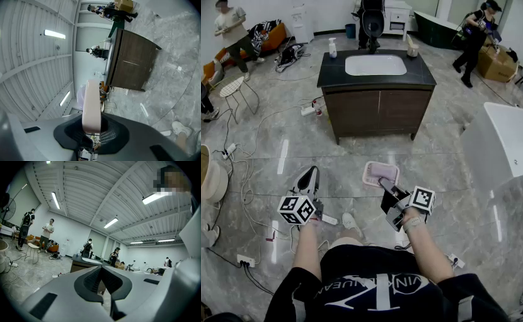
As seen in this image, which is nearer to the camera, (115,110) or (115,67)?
(115,67)

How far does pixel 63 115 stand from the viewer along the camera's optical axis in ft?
10.706

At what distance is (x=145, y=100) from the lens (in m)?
0.855

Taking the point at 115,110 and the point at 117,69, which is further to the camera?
the point at 115,110

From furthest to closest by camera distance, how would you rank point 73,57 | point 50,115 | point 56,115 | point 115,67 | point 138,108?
point 73,57
point 56,115
point 50,115
point 138,108
point 115,67

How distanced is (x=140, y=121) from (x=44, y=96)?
318.7 cm

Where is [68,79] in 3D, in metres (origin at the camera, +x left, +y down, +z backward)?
(2.328, -0.110, -3.653)

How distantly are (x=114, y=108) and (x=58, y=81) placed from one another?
3.095 meters

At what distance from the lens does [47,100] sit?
174.3cm

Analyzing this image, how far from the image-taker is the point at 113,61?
0.719 metres

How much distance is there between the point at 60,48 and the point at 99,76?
271.5cm

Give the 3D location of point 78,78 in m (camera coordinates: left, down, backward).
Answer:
(1.722, -0.161, -4.123)

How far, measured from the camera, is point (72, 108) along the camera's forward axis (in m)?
4.171

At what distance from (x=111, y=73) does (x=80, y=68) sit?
348.0cm

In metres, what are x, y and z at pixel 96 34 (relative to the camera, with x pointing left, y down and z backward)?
(0.201, -2.837, -2.910)

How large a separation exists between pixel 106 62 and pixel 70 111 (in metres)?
4.800

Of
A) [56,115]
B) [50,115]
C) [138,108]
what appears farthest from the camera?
[56,115]

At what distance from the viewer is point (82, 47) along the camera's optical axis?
3.251 meters

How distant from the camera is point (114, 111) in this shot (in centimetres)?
201.2

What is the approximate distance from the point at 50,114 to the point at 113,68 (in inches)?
137.61

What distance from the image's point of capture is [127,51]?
26.38 inches

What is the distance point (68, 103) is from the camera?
4.098 m

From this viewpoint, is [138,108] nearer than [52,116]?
Yes
